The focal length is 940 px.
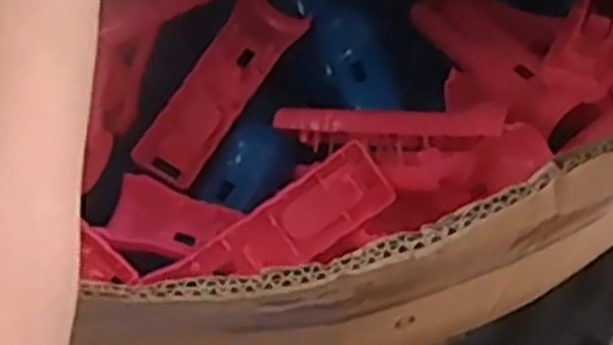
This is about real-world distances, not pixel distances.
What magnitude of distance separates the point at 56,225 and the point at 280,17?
1.230ft

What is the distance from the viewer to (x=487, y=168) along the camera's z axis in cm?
54.9

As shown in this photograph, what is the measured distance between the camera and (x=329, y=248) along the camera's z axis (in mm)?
537

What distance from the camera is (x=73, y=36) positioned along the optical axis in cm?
32.8

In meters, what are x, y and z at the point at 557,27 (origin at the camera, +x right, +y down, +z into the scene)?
(0.174, -0.101, 0.641)

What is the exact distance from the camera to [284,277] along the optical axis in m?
0.341

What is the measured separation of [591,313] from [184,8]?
452mm

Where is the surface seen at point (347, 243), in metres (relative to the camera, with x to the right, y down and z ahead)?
(0.023, 0.040, 0.535)

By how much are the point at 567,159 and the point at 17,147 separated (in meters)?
0.197

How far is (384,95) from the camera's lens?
63.9 centimetres

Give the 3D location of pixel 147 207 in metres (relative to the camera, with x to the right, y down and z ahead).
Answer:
(-0.097, 0.021, 0.583)

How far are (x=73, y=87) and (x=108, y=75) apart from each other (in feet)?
0.933

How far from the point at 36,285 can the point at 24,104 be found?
0.196 ft

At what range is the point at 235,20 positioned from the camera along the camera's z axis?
633 millimetres

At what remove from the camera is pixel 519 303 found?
580 mm

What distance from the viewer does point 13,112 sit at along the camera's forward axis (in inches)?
12.27

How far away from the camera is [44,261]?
0.318m
